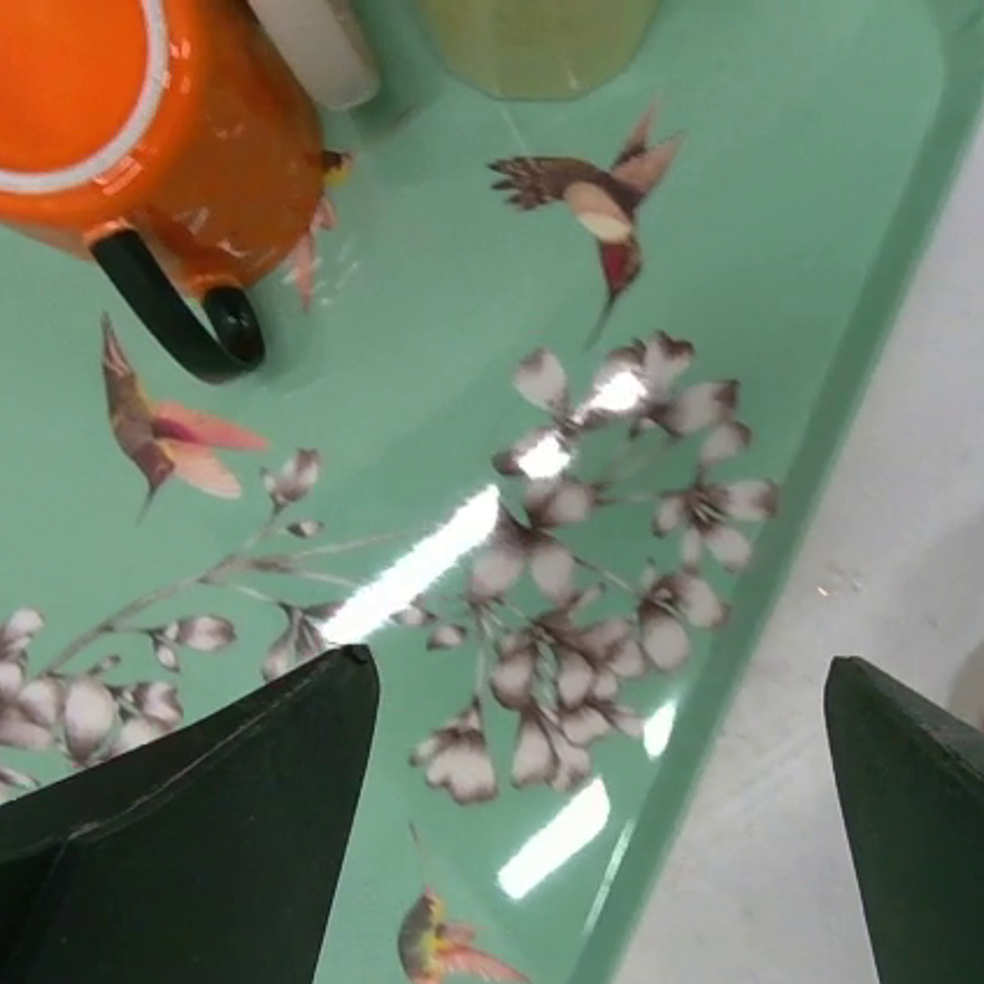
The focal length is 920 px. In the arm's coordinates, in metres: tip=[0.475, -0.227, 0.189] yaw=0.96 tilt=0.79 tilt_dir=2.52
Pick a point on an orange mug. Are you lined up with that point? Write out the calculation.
Orange mug: pixel (70, 105)
Where the gripper would land if lowered vertically: (614, 571)
Offset right in the image ≈ -0.127 m
Offset up in the image ≈ 0.119 m
Image right, in the arm's axes = (cos(yaw), sin(yaw)) = (cos(0.96), sin(0.96)) = (0.574, 0.819)
Image up, in the arm's axes = (-sin(yaw), cos(yaw)) = (-0.819, 0.574)
Move = offset right · image right + offset up · image up = -0.127 · (0.574, 0.819) + 0.119 · (-0.819, 0.574) = (-0.170, -0.036) m
Target = tip + move = (0.475, -0.227) + (-0.170, -0.036) = (0.305, -0.263) m
Distance to move = √((-0.170)² + (-0.036)²) = 0.174 m
Lined up (within 0.02 m)? 0.174 ≥ 0.02, so no
